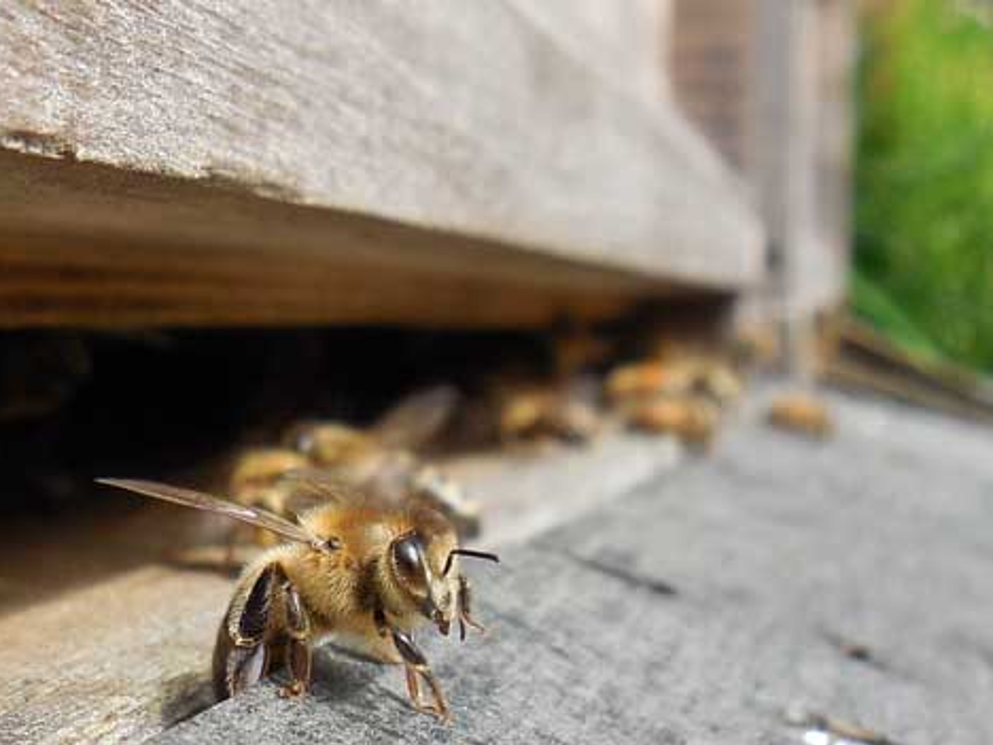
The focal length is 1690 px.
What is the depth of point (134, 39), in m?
0.048
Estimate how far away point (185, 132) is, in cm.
5.0
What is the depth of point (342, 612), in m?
0.059
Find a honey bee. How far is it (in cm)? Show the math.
Pixel: (336, 586)
Edge pixels: (98, 480), (467, 599)
Apparent size = √((467 − 98)² + (599 − 480)²) = 388 px
Real size ≈ 1.4 cm
Depth = focal length × real size / apparent size = 1690 × 1.4 / 388 = 6.1 cm
